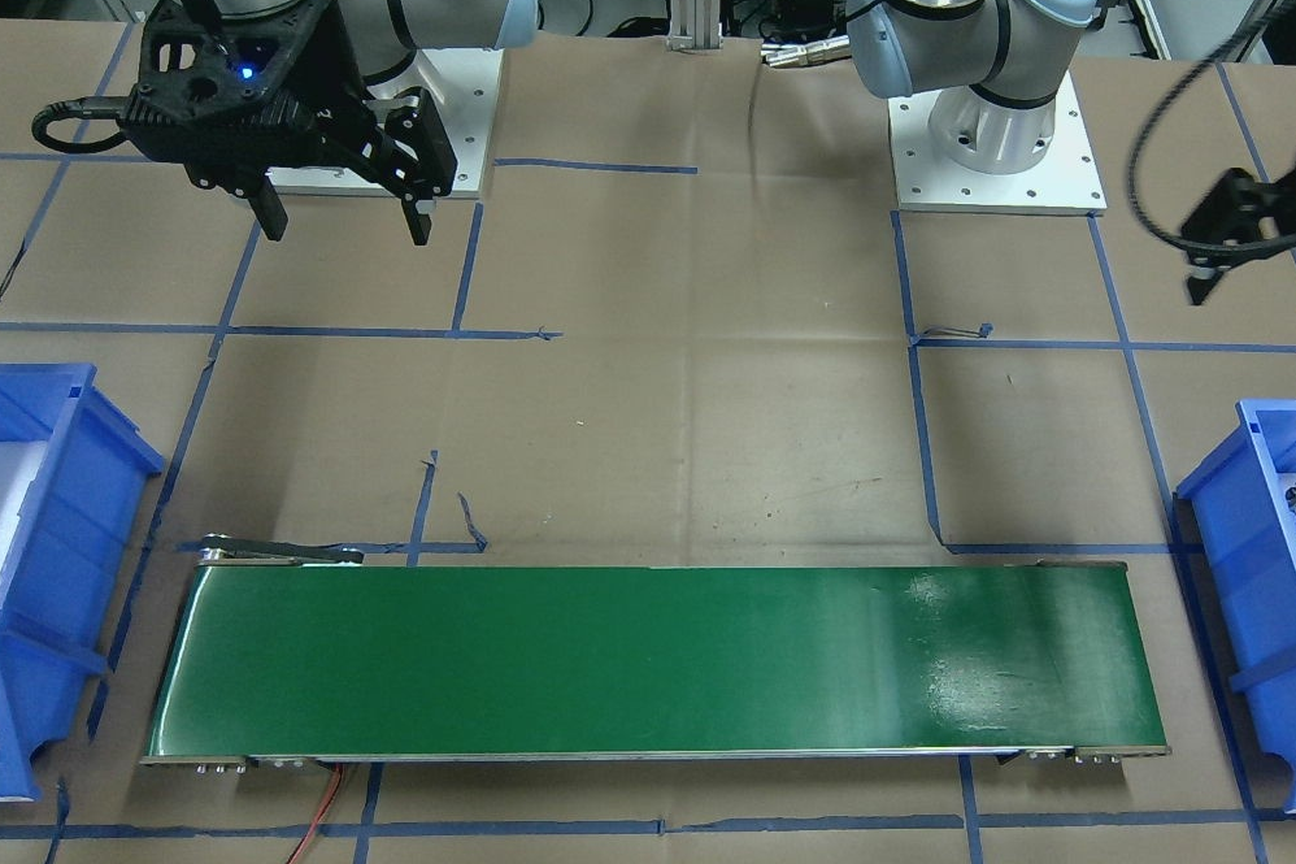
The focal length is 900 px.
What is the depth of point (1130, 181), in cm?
112.0
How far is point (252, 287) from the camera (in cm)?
98.2
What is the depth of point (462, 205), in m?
1.050
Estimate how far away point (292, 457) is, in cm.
88.0
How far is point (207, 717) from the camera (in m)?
0.693
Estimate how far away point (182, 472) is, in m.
0.869
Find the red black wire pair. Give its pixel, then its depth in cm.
(338, 772), 73.3 cm
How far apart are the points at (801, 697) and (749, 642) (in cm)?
6.1
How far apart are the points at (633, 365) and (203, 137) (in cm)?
55.9
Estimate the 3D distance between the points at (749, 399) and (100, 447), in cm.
58.5
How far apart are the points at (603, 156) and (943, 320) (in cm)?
45.7
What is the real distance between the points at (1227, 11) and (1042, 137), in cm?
192.0
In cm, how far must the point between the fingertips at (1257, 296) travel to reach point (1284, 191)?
10.5
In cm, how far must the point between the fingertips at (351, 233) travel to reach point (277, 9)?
17.4
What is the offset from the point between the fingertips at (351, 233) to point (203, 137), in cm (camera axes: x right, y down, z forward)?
1.1, -0.9, -17.4
